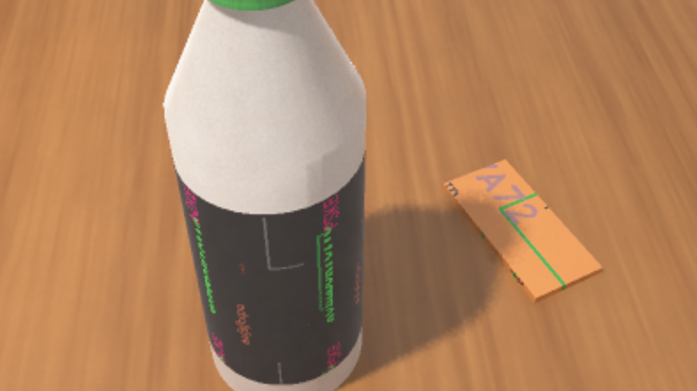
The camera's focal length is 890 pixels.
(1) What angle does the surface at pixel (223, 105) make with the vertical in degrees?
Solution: 24
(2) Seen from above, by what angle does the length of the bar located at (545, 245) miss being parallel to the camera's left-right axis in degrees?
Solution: 63
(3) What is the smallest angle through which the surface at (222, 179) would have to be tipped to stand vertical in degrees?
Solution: 0
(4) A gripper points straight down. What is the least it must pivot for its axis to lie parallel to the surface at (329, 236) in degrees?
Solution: 0
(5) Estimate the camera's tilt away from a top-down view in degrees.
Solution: 42
